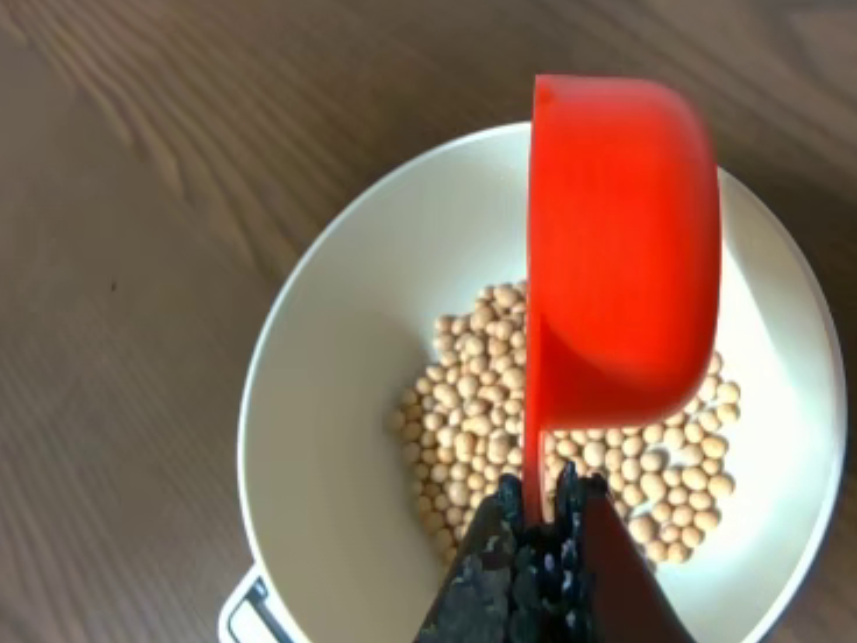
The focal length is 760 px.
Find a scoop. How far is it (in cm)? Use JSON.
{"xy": [620, 217], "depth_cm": 9.7}
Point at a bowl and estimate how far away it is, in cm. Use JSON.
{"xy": [425, 241], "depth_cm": 26.0}
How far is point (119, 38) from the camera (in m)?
0.485
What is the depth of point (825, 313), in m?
0.183
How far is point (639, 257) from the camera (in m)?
0.096
